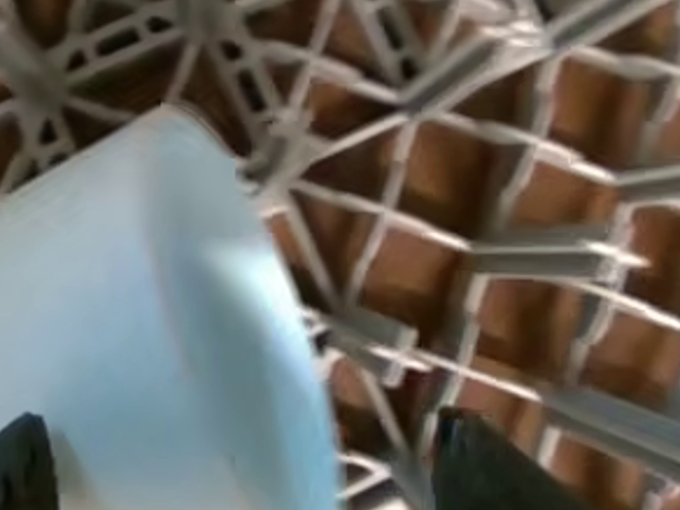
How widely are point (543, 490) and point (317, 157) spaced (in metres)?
0.18

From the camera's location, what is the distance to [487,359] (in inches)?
10.62

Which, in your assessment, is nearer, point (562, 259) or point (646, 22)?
point (562, 259)

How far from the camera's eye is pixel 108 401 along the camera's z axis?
100 millimetres

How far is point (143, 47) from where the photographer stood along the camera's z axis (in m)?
0.23

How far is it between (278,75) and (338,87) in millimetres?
20

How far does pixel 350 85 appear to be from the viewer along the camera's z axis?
0.809 ft

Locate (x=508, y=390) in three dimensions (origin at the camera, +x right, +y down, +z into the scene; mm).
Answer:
(55, 45, 268)

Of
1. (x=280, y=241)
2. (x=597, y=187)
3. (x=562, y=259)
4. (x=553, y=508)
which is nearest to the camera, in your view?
(x=553, y=508)

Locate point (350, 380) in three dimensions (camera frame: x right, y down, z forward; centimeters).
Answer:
(0.2, 4.1, 25.3)

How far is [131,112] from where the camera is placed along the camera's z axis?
0.758ft

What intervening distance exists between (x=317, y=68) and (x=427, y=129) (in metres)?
0.04

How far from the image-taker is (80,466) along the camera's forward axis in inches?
4.02

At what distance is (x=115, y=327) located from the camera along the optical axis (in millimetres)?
100

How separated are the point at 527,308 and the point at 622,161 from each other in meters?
0.06

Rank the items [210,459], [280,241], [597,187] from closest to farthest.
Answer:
[210,459] < [280,241] < [597,187]

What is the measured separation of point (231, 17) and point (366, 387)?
12.7 cm

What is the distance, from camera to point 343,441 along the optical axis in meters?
0.25

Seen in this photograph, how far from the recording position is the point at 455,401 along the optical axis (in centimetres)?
26.6

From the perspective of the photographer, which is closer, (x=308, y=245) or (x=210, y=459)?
(x=210, y=459)

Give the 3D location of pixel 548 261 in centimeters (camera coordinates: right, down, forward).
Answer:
(5.2, 0.1, 20.4)

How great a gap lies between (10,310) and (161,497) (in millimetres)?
34

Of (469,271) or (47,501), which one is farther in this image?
(469,271)
